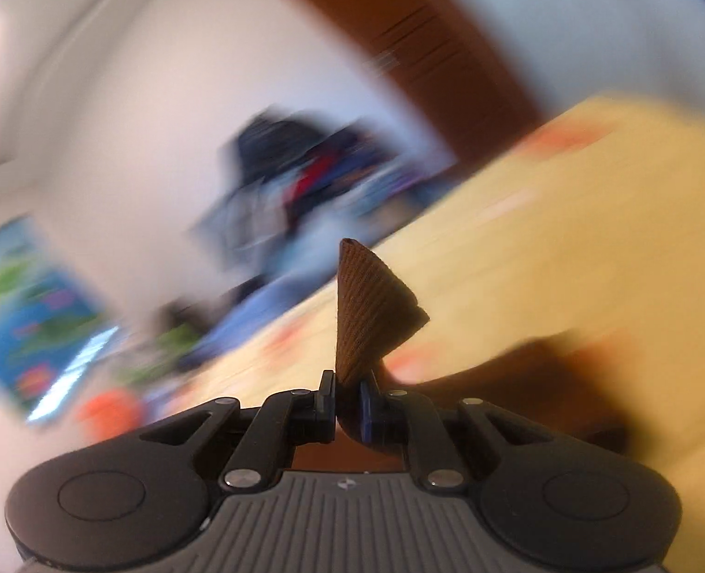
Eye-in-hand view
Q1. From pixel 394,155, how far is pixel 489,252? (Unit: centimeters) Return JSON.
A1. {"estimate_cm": 205.9}

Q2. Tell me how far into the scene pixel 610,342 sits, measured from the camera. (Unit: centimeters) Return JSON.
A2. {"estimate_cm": 20.4}

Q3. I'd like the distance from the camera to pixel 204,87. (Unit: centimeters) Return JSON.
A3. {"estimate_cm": 206.0}

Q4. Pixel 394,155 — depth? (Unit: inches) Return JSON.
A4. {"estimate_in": 89.6}

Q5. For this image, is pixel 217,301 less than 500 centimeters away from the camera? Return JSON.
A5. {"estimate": true}

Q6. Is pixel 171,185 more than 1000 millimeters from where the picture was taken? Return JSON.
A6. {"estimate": true}

